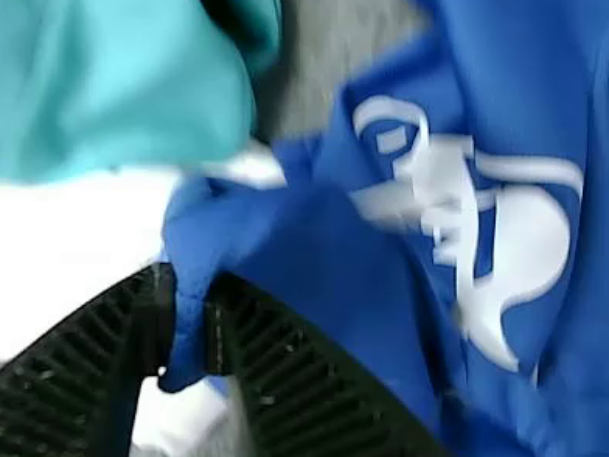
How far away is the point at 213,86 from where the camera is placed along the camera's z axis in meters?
0.205

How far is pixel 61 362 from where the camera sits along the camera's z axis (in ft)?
0.331

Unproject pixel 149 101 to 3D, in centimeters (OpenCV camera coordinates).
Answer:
(-4.5, -3.7, 20.2)

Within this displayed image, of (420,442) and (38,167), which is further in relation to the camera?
(38,167)

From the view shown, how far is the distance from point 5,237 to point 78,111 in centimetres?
5.8

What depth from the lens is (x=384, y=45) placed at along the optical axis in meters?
0.256

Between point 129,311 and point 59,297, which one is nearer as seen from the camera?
point 129,311

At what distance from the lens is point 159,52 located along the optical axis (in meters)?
0.193

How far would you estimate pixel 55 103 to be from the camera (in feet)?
0.649

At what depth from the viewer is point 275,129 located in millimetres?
255

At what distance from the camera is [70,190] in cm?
22.1

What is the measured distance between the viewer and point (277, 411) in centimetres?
9.5

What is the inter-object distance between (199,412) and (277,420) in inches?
5.28

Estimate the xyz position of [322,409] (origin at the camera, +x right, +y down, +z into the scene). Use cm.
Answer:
(0.2, 2.3, 9.5)

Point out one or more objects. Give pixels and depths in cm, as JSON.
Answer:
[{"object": "blue shirt", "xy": [515, 115], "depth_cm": 20.2}]

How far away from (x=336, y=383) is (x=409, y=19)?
0.187 meters

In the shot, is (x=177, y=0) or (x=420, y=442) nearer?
(x=420, y=442)

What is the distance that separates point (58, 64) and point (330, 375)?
0.133 m
